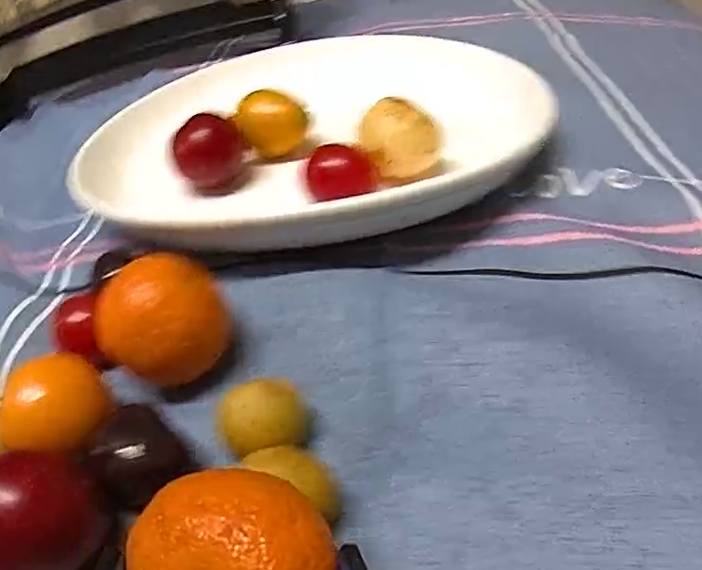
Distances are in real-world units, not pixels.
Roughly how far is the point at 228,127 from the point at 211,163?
21 millimetres

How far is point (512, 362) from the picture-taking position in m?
0.174

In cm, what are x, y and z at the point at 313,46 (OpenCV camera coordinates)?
(-2.0, -17.3, 39.5)

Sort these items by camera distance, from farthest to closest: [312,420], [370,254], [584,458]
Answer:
[370,254]
[312,420]
[584,458]

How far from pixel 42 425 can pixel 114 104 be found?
15.82 inches

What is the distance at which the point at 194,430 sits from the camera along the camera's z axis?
17.5 centimetres

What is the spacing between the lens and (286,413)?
6.08 inches

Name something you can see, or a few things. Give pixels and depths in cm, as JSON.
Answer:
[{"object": "plate", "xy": [516, 74], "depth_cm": 30.9}, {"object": "cloth", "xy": [573, 461], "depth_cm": 14.5}]

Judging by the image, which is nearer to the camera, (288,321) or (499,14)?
(288,321)

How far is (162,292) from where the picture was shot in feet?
0.572

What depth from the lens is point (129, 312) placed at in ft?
0.563

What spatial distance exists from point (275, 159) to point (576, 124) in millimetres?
167

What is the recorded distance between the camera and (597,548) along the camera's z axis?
126 mm

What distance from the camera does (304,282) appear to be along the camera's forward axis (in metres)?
0.217

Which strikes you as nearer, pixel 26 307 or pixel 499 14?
pixel 26 307

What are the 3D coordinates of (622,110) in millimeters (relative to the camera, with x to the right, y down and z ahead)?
(163, -109, 308)

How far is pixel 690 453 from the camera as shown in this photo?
5.55 inches

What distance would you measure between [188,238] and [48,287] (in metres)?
0.095
